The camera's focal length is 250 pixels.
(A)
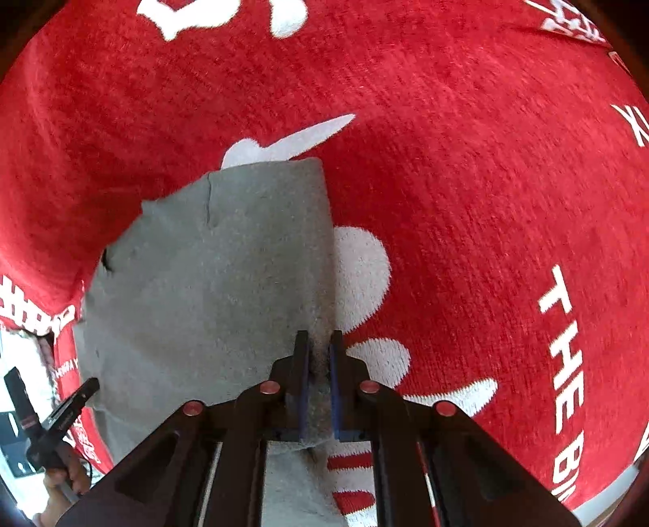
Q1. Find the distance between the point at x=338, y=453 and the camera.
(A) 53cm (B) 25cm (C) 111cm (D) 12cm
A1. D

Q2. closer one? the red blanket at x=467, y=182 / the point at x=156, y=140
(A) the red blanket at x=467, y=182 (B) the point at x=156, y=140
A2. A

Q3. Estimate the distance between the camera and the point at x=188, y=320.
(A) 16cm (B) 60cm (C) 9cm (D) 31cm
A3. A

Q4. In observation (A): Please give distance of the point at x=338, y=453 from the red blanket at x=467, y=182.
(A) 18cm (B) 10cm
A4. A

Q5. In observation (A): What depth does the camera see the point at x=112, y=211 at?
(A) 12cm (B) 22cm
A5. B

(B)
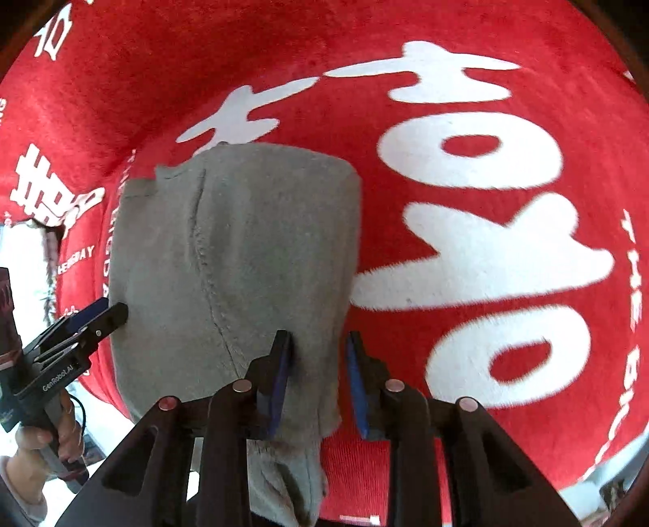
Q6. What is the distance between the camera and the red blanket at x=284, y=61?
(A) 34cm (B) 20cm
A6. B

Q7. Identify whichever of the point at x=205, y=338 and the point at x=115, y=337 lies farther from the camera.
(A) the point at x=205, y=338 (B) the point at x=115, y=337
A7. B

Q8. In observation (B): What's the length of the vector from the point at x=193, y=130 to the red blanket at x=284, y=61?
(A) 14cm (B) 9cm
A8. A

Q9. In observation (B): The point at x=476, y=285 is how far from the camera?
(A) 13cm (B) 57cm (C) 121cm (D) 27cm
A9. A

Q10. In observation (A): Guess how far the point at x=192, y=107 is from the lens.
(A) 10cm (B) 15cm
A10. B

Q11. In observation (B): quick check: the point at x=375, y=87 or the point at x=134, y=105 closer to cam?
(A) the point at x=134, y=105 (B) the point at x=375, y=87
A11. B

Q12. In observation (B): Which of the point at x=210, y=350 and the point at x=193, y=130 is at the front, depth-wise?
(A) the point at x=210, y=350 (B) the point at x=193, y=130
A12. A

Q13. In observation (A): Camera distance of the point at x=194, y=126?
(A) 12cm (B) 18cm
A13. B

